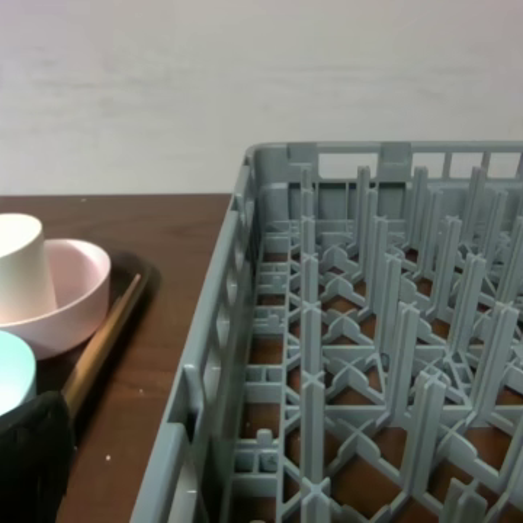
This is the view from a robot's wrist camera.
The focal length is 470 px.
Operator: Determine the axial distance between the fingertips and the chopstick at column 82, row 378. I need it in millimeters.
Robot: 177 millimeters
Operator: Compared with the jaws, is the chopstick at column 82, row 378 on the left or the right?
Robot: left
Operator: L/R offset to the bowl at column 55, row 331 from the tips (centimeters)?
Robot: left by 16.8 centimeters
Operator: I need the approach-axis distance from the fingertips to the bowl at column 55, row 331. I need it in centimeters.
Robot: 20.4 centimeters
